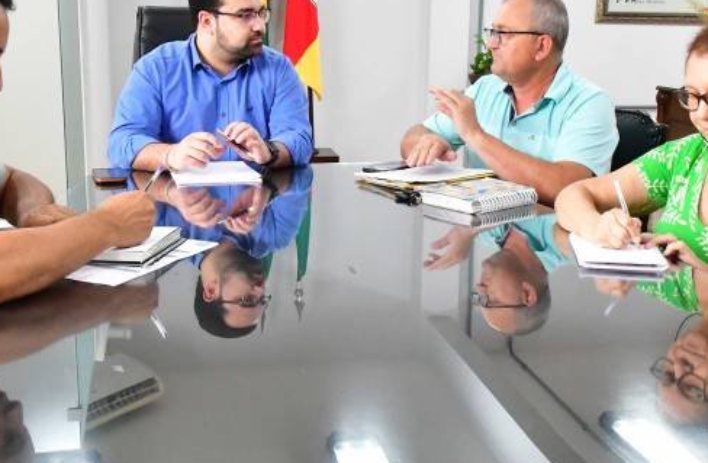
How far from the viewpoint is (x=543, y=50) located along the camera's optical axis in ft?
7.52

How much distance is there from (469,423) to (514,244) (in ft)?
2.48

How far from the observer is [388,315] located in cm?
110

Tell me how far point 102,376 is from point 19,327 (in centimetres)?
20

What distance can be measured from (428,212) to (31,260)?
3.00 feet

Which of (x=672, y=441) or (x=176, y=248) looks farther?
(x=176, y=248)

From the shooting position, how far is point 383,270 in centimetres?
132

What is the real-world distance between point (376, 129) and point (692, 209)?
3.50 meters

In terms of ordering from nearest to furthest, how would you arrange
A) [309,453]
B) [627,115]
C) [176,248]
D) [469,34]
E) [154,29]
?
[309,453]
[176,248]
[627,115]
[154,29]
[469,34]

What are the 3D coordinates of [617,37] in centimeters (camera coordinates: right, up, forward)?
(169, 125, 513)

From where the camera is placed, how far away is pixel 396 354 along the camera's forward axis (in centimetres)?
95

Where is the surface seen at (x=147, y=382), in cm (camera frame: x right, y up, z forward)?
(-23, -16, 86)

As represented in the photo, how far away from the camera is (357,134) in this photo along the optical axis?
16.4 ft

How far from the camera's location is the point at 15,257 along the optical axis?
3.50 ft

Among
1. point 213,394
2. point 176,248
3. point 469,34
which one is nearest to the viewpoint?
point 213,394

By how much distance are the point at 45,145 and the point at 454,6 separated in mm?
2464

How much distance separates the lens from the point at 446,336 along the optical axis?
102cm

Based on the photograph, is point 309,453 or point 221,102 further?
point 221,102

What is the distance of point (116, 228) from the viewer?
1241 millimetres

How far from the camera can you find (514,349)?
99 centimetres

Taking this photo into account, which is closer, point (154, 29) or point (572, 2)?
point (154, 29)

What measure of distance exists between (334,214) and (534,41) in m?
0.93

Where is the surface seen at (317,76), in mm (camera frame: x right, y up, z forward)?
(-217, 907, 4564)
